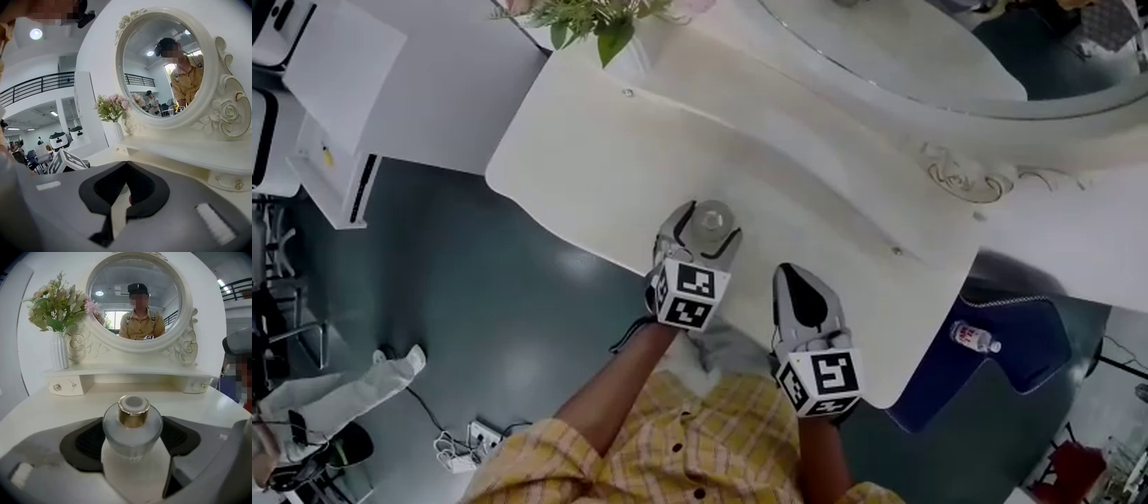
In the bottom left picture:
[request] What's the camera's distance to the gold cap @ (133, 411)?
[reply] Roughly 66mm from the viewpoint.
[request] The bottle @ (132, 429) is how far from the camera?
[reply] Close to 73mm.
[request] So is point (140, 356) further from the camera than 380mm, would you say? True or false?
[reply] false
[request] What depth would a depth sensor at the camera report for point (172, 331)?
[reply] Its depth is about 252mm.
[request] I want to know how far the raised shelf @ (130, 370) is from the camera.
[reply] The depth is 207mm.
[request] Could you estimate how far point (103, 371) is from the camera?
[reply] The depth is 202mm.
[request] What's farther from the viewpoint: point (77, 388) or point (70, 349)?
[reply] Point (70, 349), by depth.
